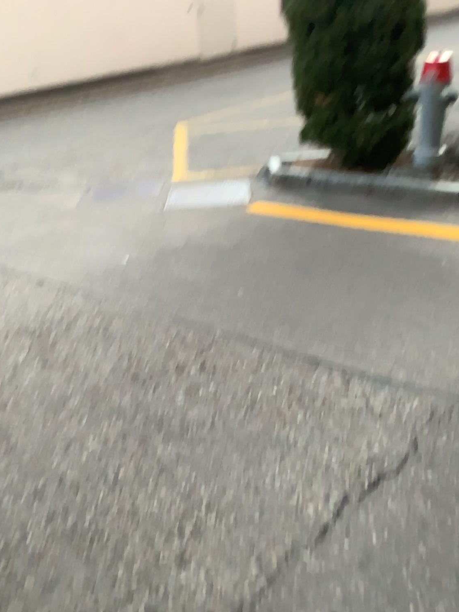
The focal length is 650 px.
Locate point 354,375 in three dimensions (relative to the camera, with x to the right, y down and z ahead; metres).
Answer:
(0.54, 0.30, 2.80)

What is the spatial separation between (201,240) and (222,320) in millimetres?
1325

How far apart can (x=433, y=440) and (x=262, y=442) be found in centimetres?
62

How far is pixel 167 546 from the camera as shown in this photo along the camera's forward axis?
2.02 meters

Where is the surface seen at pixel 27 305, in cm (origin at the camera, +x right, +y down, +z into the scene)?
(-123, 0, 390)

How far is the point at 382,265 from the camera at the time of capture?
12.8 ft

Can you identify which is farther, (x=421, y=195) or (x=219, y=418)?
(x=421, y=195)

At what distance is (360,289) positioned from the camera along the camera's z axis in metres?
3.61

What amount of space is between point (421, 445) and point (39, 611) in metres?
1.37

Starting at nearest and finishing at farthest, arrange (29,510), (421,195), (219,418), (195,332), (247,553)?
(247,553)
(29,510)
(219,418)
(195,332)
(421,195)

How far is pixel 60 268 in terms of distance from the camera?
4.42m

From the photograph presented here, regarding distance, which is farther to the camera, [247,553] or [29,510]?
[29,510]

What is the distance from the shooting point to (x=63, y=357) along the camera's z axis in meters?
3.22

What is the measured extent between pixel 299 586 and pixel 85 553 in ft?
2.24

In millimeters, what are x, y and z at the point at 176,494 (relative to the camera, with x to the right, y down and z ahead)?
(-182, 654, 2225)

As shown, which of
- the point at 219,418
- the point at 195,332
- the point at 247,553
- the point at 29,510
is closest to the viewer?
the point at 247,553

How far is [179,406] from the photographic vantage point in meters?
2.71

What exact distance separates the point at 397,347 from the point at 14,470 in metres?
1.73

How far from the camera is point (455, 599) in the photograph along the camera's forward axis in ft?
5.72

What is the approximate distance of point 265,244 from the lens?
14.6 ft

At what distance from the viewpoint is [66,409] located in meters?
2.78

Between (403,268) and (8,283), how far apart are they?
2527 mm
